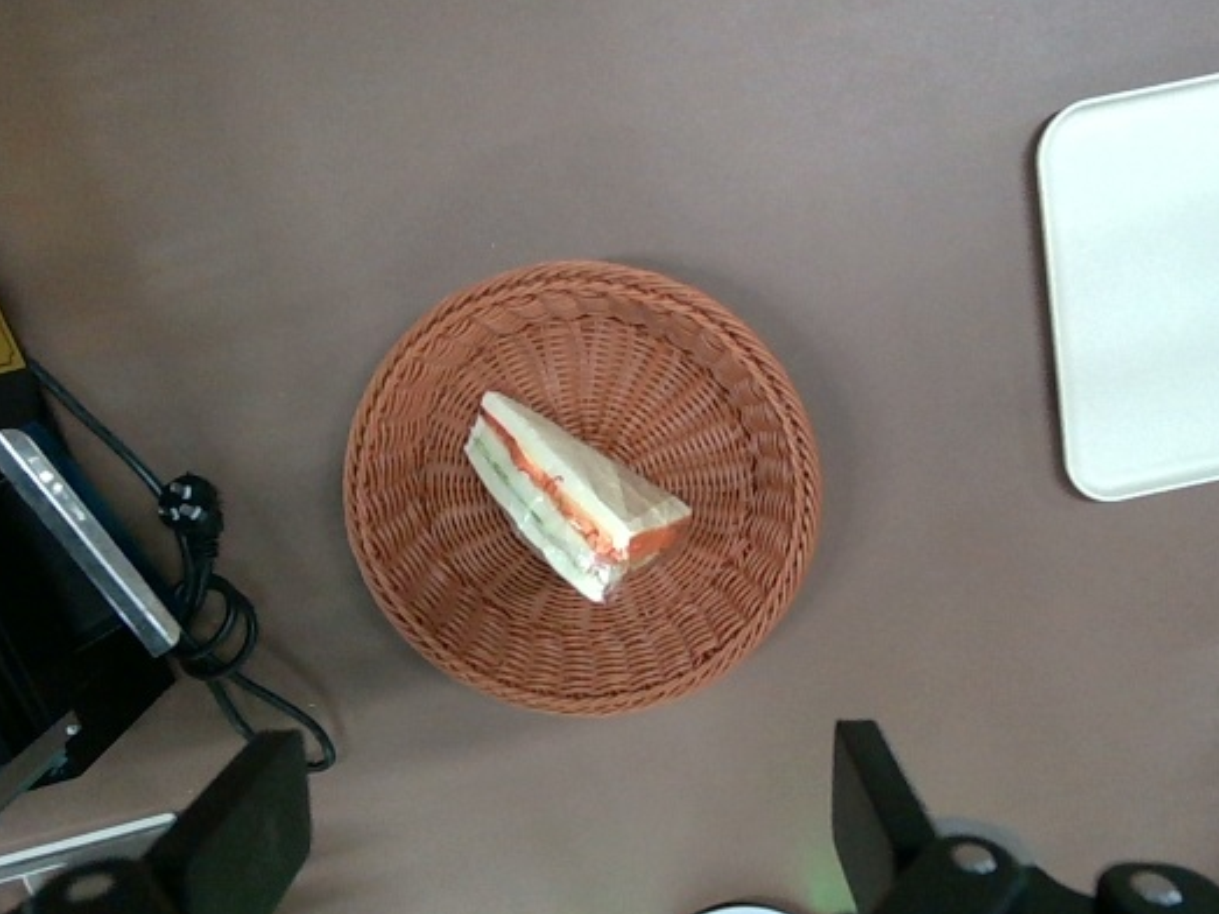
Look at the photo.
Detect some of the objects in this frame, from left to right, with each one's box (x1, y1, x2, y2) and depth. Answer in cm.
1. brown wicker basket: [345, 261, 820, 716], 57.3 cm
2. wrapped sandwich: [466, 392, 690, 602], 49.3 cm

